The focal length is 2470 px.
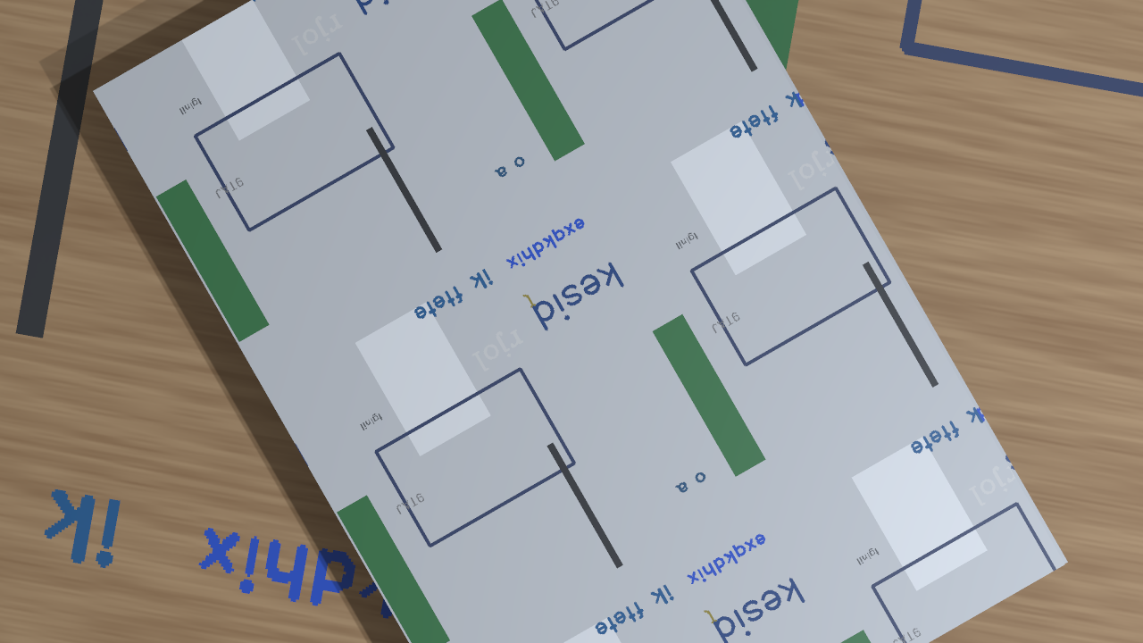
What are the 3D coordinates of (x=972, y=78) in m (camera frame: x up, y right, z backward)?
(0.062, 0.103, -0.633)

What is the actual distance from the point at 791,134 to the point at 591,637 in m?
0.133

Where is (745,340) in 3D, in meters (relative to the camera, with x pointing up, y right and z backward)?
(-0.005, 0.043, -0.608)

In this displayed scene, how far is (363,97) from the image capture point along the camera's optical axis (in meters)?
0.608

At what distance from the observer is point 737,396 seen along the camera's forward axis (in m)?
0.608

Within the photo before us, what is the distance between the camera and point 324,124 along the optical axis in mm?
608

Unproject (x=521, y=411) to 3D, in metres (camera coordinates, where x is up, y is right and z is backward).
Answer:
(-0.022, -0.012, -0.608)

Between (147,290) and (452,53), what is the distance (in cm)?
10.1

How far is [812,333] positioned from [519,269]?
0.242 ft

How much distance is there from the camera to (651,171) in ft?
1.995

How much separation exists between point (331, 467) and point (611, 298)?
0.080 meters

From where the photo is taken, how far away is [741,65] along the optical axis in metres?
0.608

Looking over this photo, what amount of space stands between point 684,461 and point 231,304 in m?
0.118

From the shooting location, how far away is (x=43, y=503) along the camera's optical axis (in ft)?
2.075

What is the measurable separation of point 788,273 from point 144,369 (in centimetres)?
16.6

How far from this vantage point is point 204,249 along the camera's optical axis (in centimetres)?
60.8

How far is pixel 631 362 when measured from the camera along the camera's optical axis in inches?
23.94

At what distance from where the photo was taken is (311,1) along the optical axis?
1.996 ft
